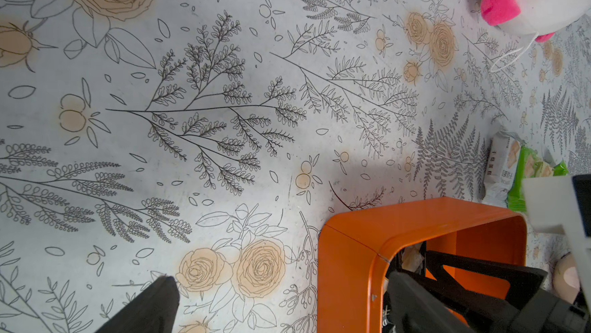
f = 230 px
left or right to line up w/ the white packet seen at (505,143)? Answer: right
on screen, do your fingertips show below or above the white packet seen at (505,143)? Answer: below
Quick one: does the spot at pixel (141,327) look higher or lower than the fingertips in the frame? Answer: lower
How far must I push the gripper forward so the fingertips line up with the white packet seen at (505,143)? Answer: ~0.18 meters
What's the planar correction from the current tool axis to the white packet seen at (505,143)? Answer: right 0.26 meters, then down 0.02 meters
